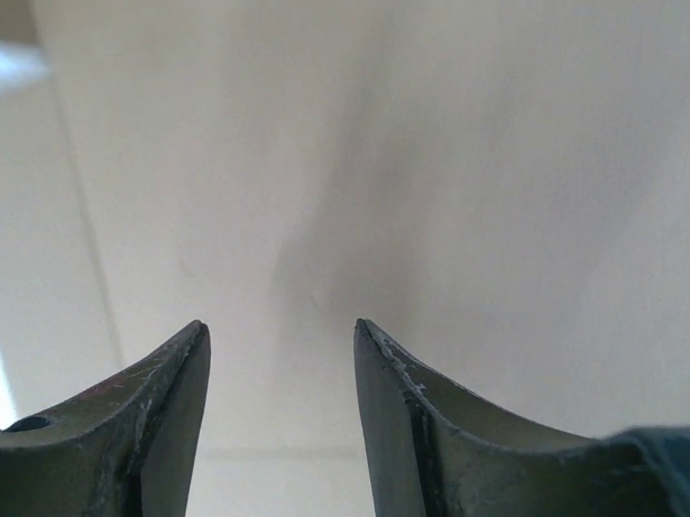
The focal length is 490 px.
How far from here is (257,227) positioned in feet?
0.624

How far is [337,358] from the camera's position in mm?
197

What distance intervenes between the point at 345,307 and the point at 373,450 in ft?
0.265

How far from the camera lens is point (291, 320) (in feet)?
0.644

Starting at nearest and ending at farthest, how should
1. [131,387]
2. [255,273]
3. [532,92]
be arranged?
[131,387], [532,92], [255,273]

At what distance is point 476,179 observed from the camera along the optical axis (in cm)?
17.5

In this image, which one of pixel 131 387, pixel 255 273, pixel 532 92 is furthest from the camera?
pixel 255 273

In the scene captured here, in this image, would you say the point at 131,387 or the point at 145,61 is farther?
the point at 145,61

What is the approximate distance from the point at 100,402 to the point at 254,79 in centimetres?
13.5

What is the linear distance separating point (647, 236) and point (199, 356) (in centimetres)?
15.1

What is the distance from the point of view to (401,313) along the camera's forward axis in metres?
0.189

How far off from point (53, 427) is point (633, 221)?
0.583ft

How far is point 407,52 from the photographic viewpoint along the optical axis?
0.170 metres

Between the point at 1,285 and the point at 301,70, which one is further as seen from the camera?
the point at 1,285

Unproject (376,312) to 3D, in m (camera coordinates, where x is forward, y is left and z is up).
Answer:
(0.191, -0.012, -0.021)

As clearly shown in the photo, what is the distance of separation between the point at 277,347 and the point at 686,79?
16.7 centimetres

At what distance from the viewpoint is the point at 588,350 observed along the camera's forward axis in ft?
0.599

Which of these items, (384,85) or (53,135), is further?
(53,135)

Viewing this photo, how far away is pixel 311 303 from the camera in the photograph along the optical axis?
194 millimetres

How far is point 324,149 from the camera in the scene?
0.180 metres

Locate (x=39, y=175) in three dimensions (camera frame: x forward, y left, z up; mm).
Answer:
(199, 134, 37)

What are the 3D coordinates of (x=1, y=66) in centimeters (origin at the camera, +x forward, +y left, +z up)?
(19.1, 14.6, 8.2)

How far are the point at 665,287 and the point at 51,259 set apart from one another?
24.4 cm
